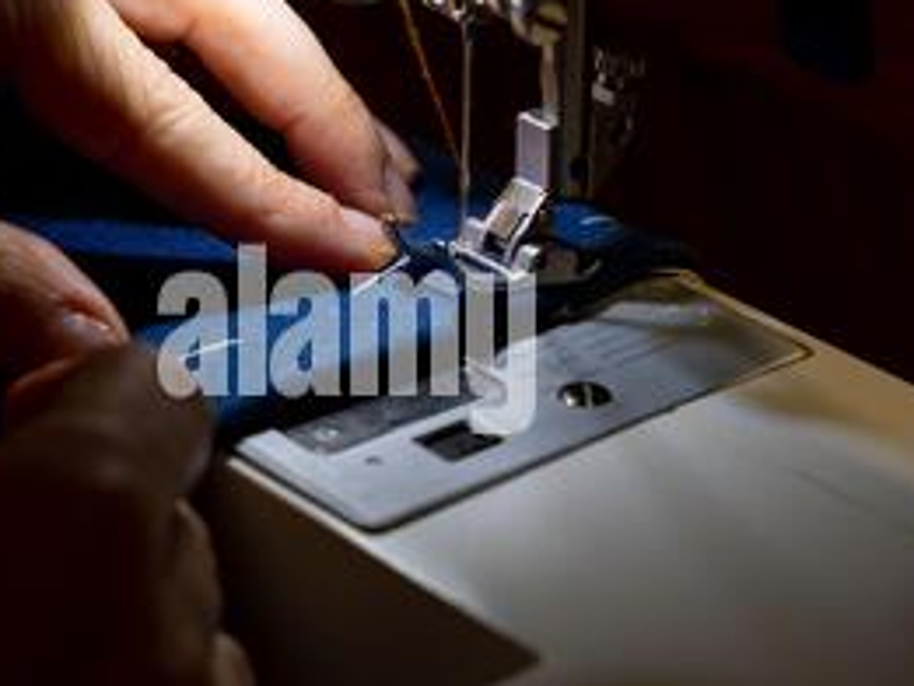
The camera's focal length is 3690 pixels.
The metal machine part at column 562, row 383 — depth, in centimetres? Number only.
66.4
